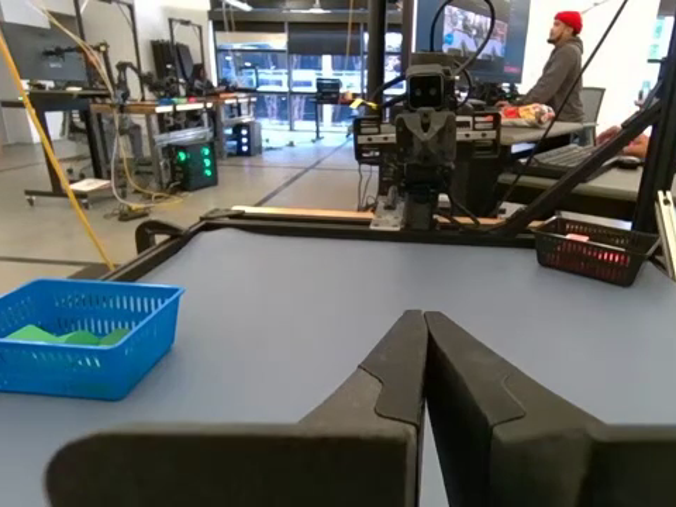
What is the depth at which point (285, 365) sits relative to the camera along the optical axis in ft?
1.405

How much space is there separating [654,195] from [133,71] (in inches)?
205.36

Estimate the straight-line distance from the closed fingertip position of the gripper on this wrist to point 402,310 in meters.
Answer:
0.427

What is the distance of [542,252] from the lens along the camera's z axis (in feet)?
2.132

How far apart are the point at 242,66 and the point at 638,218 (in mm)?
5297

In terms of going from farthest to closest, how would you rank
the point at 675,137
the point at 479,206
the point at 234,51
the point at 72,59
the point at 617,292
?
1. the point at 234,51
2. the point at 72,59
3. the point at 479,206
4. the point at 675,137
5. the point at 617,292

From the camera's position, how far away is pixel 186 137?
15.918ft

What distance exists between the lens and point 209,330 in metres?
0.491

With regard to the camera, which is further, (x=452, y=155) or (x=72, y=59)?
(x=72, y=59)

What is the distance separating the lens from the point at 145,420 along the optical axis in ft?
1.192

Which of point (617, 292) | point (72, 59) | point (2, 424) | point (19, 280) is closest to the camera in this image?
point (2, 424)

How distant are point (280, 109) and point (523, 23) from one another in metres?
4.397

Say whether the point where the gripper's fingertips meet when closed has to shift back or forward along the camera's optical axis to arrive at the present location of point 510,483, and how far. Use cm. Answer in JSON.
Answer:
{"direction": "back", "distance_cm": 5.5}

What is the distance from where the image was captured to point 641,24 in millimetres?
3917

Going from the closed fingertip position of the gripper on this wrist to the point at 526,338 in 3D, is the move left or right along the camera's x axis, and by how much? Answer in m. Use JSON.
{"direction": "right", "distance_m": 0.176}

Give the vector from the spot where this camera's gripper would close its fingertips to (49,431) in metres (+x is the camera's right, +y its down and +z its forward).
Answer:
(-0.232, 0.111, 0.247)

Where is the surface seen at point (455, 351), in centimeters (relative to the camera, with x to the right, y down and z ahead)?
(2.1, 1.8, 8.1)

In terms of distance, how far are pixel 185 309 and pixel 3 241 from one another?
3573mm

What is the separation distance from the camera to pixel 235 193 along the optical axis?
4.685 m

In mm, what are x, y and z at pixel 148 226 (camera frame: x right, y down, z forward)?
(-292, -43, 741)

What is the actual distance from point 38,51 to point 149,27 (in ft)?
4.490

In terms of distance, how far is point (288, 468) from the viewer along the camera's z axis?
3.6 cm

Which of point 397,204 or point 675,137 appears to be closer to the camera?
point 675,137

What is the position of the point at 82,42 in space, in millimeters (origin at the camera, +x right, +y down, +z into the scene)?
(-2170, -1799, 4118)

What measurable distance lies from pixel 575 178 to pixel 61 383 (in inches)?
27.76

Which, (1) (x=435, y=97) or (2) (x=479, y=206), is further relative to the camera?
(2) (x=479, y=206)

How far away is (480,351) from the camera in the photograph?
0.080 metres
